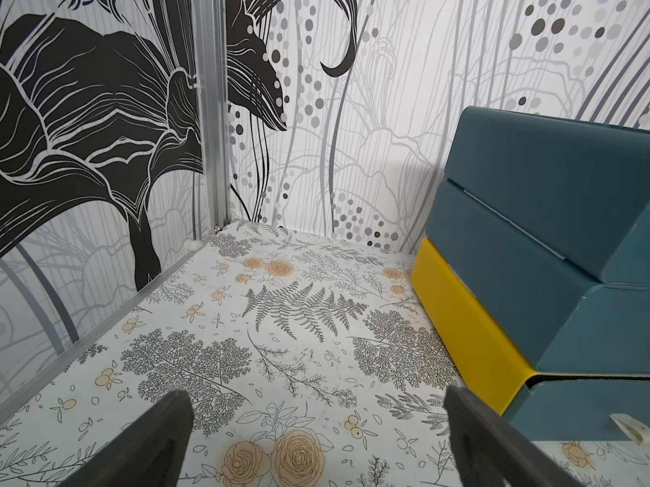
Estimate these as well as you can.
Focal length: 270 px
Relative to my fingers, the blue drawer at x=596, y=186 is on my right.
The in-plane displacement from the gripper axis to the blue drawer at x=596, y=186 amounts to 0.175 meters to the right and 0.042 meters up.
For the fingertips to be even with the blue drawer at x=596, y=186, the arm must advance 0.102 meters.
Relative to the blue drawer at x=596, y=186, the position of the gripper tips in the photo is lower.
